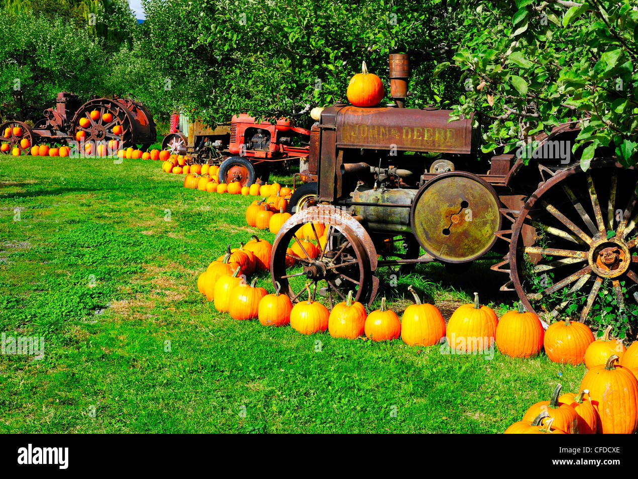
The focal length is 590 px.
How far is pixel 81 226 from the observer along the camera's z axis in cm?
1072

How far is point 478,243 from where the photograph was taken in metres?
5.97

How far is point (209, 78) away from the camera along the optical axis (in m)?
19.5

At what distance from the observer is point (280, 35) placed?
9859 mm

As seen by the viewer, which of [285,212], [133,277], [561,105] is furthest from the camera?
[285,212]

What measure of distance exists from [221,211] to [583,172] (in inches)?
341

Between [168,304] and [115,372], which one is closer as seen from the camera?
[115,372]

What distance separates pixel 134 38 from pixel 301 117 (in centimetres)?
1237

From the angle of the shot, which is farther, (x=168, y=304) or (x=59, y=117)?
(x=59, y=117)

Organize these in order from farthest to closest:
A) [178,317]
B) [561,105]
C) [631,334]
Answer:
1. [178,317]
2. [631,334]
3. [561,105]

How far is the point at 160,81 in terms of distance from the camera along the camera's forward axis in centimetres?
2065

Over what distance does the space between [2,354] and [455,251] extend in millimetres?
4457

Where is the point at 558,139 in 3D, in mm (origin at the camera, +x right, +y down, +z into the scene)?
(2292, -949, 5653)

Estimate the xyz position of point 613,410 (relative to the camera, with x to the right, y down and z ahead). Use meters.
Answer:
(2.11, 1.22, 4.24)

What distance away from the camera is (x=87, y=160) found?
21.7m

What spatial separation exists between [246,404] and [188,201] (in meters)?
9.86

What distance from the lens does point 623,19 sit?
3489 mm

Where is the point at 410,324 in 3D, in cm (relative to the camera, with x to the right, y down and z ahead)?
(90, 84, 585)

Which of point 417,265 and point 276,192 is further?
point 276,192

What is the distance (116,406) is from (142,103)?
26.2 meters

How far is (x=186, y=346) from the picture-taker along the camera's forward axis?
5765 millimetres

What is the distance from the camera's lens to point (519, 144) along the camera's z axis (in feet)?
18.3

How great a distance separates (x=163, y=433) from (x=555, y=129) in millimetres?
4259
